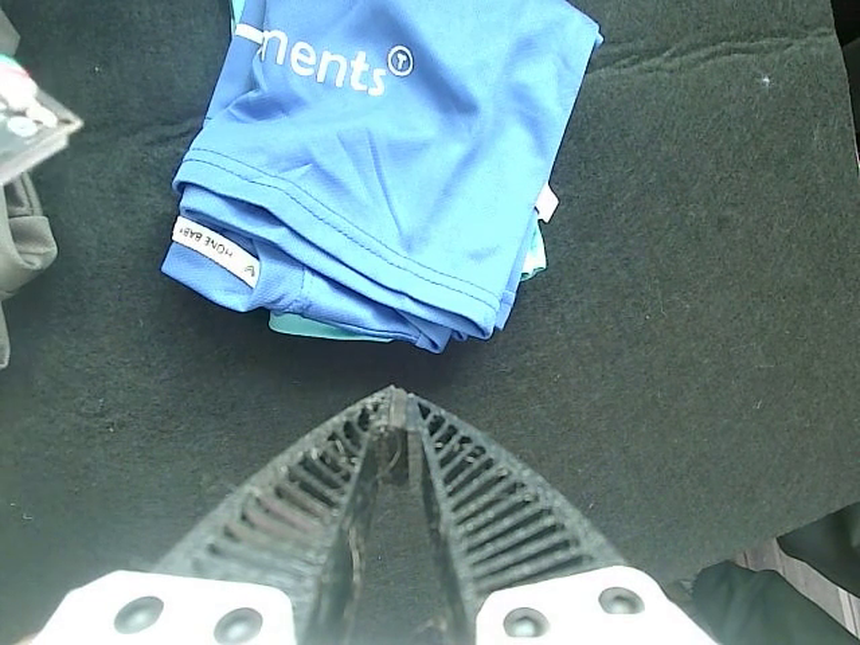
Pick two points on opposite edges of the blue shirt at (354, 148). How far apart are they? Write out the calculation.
True size ~ 15.8 cm
Opposite edges: (207, 111), (538, 196)
Size in the image = sqrt((538 - 207)**2 + (196 - 111)**2) = 342 px
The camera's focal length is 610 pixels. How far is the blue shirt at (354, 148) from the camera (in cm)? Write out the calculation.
Distance = focal length * true size / size in the image = 610 * 15.8 / 342 = 28.2 cm
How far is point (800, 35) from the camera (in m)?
0.403
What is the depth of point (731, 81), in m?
0.387
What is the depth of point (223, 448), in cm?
29.3
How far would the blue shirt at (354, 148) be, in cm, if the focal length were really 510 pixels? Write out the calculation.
Distance = focal length * true size / size in the image = 510 * 15.8 / 342 = 23.6 cm
